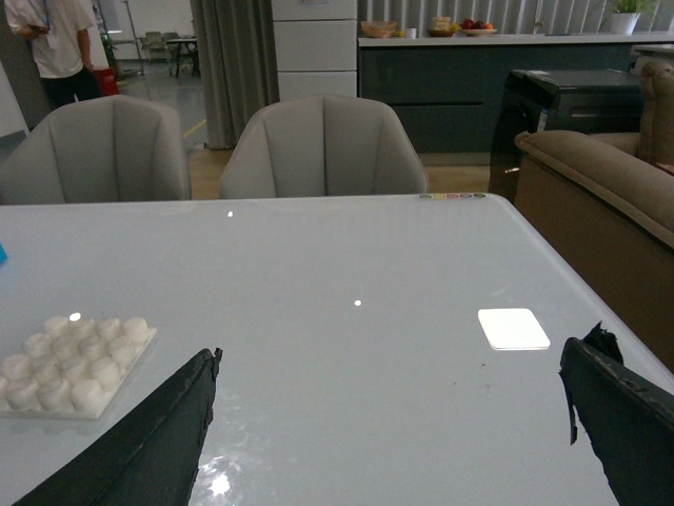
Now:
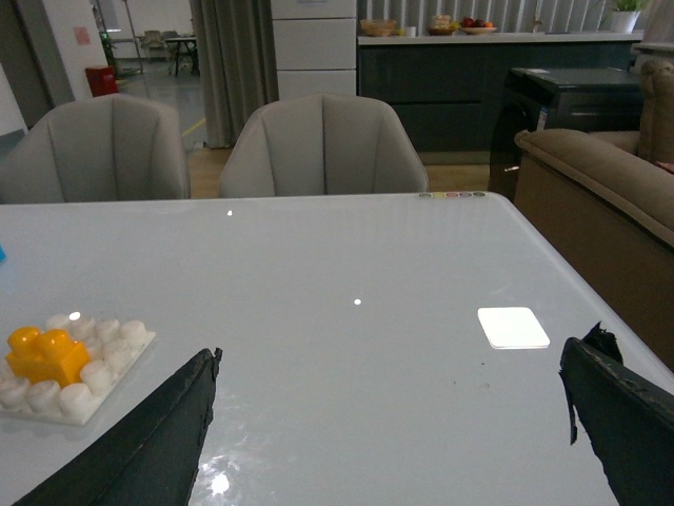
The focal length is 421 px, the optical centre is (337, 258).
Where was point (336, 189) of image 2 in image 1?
[337, 190]
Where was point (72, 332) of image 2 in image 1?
[72, 332]
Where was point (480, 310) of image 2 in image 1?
[481, 311]
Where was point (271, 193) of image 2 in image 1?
[271, 194]
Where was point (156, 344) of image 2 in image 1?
[158, 340]
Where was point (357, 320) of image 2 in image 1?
[358, 322]
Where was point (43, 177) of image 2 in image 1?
[44, 178]
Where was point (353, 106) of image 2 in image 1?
[354, 108]
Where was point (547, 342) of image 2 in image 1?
[547, 343]
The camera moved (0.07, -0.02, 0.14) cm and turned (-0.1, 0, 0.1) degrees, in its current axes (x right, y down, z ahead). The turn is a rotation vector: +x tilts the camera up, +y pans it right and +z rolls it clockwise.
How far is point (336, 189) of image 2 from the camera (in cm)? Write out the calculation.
Same point in image 1: (337, 190)
Lens distortion: small
Corrected for the turn = (337, 190) rotated by (0.1, 0, -0.1) degrees = (337, 189)
Shift in x = 337 − 336 = 1 px, too small to triangulate
Depth ≈ 105.2 cm
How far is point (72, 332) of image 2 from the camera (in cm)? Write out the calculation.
Same point in image 1: (72, 332)
Lens distortion: small
Corrected for the turn = (72, 332) rotated by (0.1, 0, -0.1) degrees = (72, 332)
Shift in x = 72 − 72 = 0 px, too small to triangulate
Depth ≈ 46.9 cm
